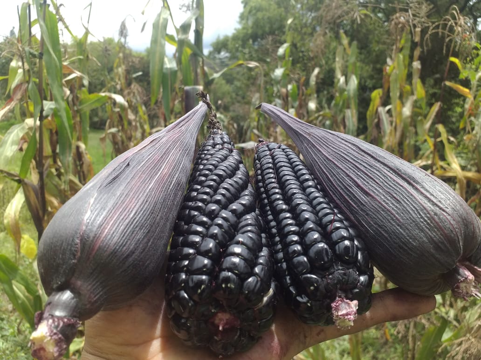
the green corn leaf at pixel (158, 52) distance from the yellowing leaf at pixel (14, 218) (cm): 63.0
